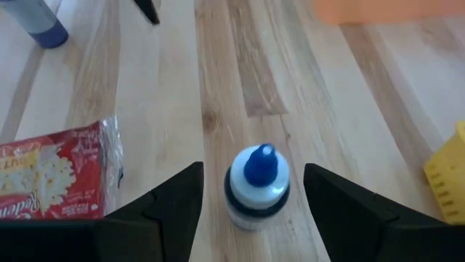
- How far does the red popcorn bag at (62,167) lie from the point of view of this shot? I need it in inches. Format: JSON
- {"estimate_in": 7.6}
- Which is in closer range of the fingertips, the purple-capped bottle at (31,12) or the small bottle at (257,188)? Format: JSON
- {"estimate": "small bottle"}
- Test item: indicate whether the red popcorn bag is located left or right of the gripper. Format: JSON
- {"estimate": "left"}
